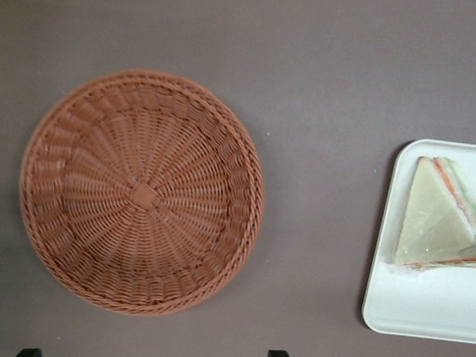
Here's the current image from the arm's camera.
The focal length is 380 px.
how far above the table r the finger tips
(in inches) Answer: Approximately 14.2 inches
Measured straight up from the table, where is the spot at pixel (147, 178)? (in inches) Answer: Approximately 0.7 inches
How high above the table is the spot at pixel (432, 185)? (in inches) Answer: Approximately 1.1 inches
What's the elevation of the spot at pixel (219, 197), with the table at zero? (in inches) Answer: Approximately 0.6 inches
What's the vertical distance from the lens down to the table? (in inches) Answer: Approximately 20.1 inches
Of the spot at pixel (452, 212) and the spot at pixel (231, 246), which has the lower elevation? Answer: The spot at pixel (231, 246)
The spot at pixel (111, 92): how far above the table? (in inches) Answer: Approximately 1.8 inches
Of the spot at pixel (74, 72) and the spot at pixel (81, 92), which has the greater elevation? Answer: The spot at pixel (81, 92)
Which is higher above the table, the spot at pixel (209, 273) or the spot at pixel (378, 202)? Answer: The spot at pixel (209, 273)
